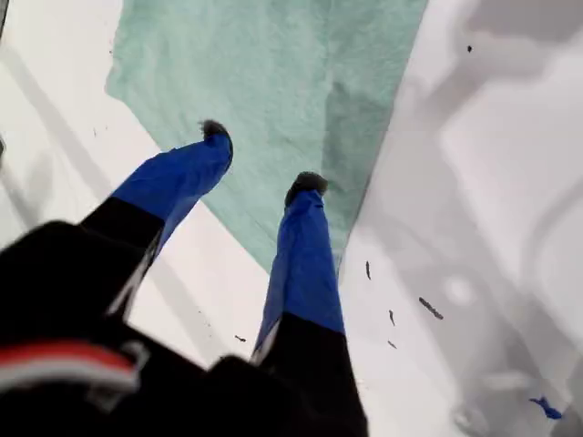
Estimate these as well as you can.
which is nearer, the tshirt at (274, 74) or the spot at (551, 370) The spot at (551, 370), by the look of it.
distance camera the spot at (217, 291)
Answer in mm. Around 354 millimeters.
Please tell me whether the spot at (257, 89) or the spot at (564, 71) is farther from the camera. That's the spot at (257, 89).
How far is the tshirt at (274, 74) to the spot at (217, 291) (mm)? Best guess: 173 millimeters.
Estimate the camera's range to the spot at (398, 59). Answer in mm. About 230 millimeters from the camera.
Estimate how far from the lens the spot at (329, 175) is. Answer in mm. I'd estimate 268 millimeters.
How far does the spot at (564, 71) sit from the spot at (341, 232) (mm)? Somewhere around 136 millimeters.
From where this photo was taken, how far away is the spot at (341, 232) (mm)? I'd say 270 millimeters.
